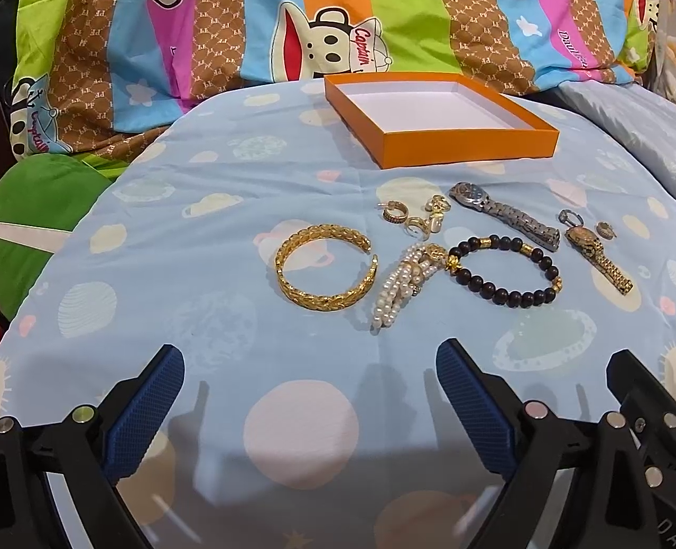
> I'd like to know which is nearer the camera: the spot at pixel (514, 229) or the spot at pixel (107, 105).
the spot at pixel (514, 229)
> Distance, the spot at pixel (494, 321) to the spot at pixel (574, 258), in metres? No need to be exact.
about 0.09 metres
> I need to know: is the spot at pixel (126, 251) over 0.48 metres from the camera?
no
